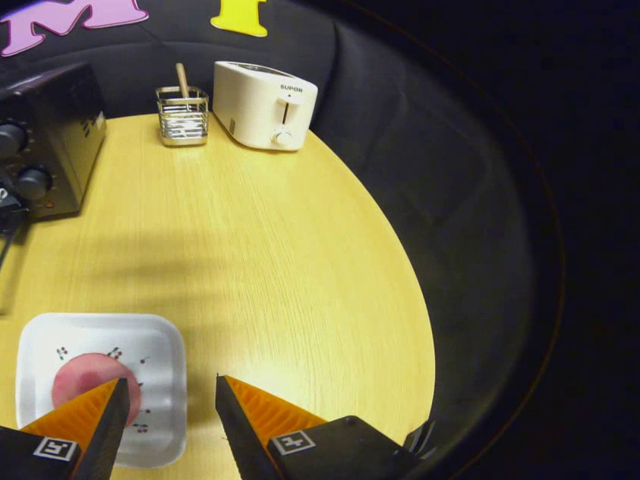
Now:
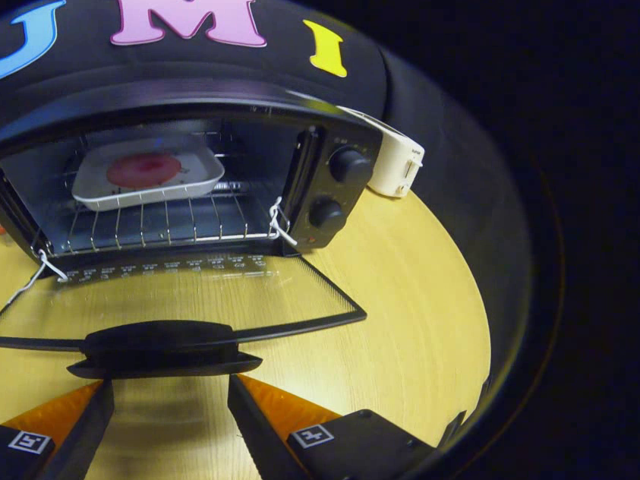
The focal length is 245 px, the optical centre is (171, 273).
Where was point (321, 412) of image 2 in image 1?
on the gripper
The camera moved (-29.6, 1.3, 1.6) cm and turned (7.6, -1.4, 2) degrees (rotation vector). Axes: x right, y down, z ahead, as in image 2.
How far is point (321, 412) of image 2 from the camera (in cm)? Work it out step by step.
Match in image 1: it moves with the camera, so can't triangulate
Depth ≈ 7.7 cm
